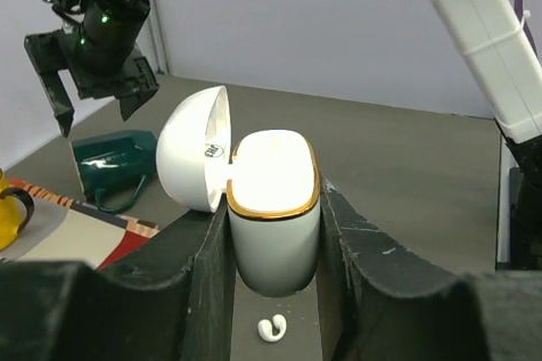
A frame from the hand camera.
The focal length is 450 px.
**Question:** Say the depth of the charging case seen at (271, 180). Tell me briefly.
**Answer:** I'd say 119 mm.

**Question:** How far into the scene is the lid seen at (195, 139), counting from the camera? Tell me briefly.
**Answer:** That's 116 mm.

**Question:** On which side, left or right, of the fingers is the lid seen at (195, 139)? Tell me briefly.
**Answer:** Left, I think.

